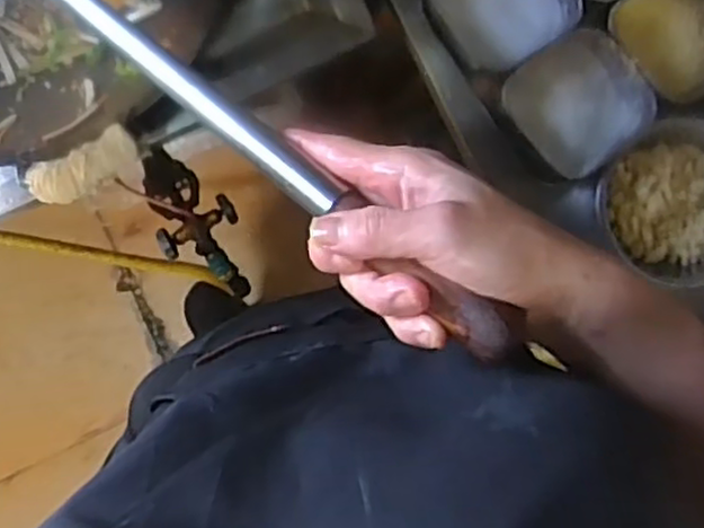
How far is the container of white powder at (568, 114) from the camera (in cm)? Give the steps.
Edges: (528, 145), (628, 58)
Physical size: about 11.4 cm
Apparent size = sqrt((628 - 528)^2 + (145 - 58)^2) = 133 px
Focal length: about 780 px
Distance = focal length * physical size / apparent size = 780 * 11.4 / 133 = 66.9 cm
